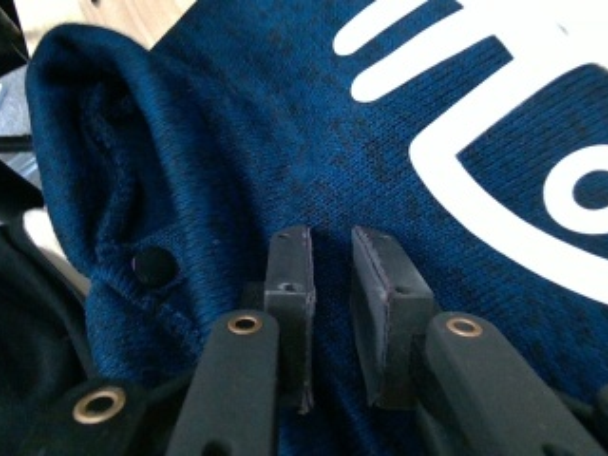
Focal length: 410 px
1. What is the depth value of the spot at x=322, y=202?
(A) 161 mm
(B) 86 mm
A
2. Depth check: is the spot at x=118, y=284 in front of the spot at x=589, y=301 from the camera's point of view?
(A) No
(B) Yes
A
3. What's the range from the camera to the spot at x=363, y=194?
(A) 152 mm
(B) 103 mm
A
